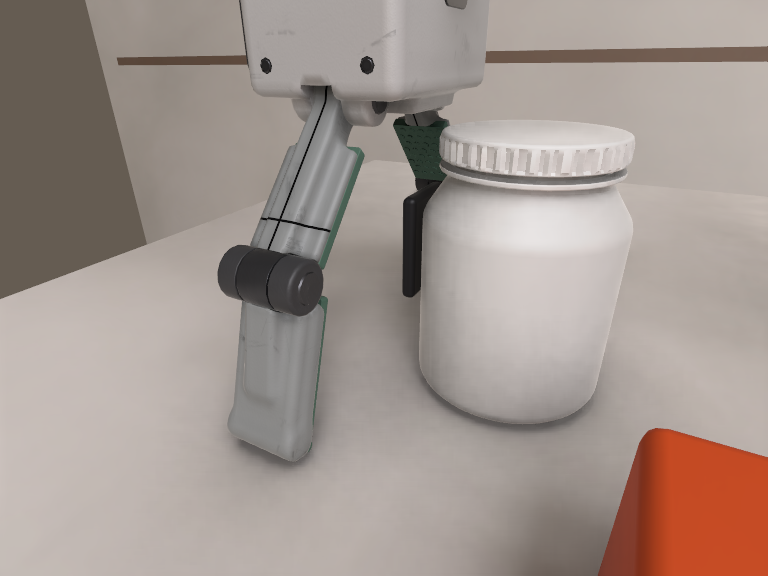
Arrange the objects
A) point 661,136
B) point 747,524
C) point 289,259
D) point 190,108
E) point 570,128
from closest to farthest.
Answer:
point 747,524
point 289,259
point 570,128
point 661,136
point 190,108

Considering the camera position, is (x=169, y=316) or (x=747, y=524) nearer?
(x=747, y=524)

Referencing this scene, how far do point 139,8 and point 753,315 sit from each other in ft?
3.82

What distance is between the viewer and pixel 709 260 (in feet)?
0.91

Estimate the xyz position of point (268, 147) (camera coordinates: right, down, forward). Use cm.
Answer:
(-23.6, -28.7, 94.5)

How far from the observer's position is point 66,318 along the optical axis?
0.22 metres

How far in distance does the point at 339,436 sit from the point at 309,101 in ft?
0.34

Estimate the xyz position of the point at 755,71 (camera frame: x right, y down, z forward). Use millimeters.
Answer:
(447, -260, 557)

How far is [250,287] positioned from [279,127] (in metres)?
0.87

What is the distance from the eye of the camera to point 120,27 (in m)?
1.00

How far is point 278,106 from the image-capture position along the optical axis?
895 mm

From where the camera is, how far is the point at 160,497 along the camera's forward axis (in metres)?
0.13

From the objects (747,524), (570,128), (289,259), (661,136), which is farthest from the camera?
(661,136)

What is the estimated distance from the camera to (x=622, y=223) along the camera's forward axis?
0.433 feet

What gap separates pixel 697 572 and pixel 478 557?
0.209ft

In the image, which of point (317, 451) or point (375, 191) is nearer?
point (317, 451)

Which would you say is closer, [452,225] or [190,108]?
[452,225]

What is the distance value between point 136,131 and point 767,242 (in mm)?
1220

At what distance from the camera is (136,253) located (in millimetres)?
296

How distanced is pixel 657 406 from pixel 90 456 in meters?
0.19

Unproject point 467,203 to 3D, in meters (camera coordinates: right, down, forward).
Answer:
(0.024, -0.024, 0.134)

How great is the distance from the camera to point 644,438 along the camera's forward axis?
3.31 inches

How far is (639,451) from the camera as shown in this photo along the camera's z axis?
0.273 ft
